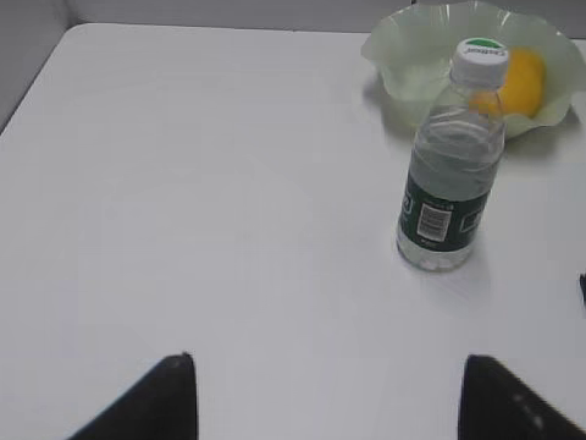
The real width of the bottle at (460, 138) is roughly 56 millimeters.
